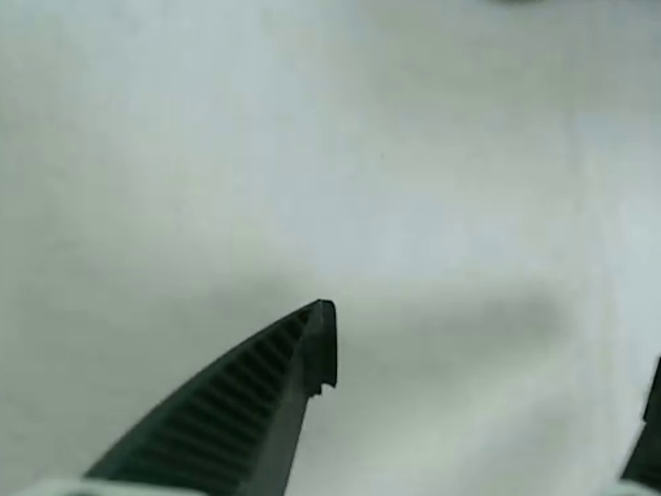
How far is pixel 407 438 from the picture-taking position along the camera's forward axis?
0.139 metres

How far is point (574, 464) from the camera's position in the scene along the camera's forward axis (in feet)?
0.447

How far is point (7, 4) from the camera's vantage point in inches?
5.93

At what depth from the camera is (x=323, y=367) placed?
0.117 meters

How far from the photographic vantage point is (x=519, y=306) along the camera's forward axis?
0.458 ft

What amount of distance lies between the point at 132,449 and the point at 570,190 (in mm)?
113

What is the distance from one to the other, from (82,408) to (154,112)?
72 mm

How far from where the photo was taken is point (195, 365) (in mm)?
142

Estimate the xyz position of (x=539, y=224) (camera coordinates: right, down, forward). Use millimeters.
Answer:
(51, -6, 141)

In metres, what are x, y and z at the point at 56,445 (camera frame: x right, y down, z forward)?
(-0.062, 0.045, 0.140)

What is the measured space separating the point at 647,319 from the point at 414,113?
76 millimetres

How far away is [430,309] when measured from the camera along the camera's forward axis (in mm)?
141

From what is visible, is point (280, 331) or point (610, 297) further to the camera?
point (610, 297)

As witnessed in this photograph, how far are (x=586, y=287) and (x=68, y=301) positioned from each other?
0.124 m

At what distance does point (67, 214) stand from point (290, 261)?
54 mm

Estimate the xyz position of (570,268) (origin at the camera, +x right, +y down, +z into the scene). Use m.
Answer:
(0.059, 0.005, 0.140)

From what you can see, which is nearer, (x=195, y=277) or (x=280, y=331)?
(x=280, y=331)

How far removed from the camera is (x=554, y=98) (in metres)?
0.145

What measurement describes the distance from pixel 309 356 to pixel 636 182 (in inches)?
3.70

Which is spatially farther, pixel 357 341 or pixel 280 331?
pixel 357 341

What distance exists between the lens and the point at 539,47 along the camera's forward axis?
146mm
